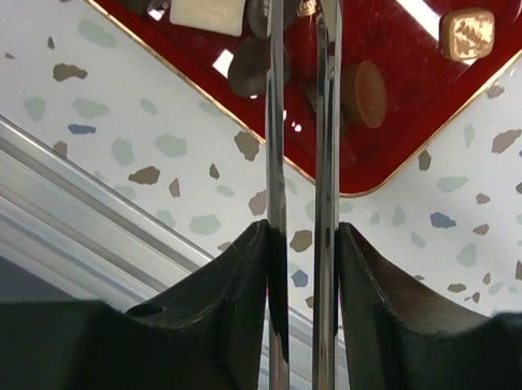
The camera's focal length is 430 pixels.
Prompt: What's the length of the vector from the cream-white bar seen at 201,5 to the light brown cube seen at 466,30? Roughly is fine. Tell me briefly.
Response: Roughly 139 millimeters.

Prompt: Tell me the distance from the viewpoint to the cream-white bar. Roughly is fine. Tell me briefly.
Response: Estimated at 209 millimeters.

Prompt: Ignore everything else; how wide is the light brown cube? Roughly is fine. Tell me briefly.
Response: 28 millimeters, roughly.

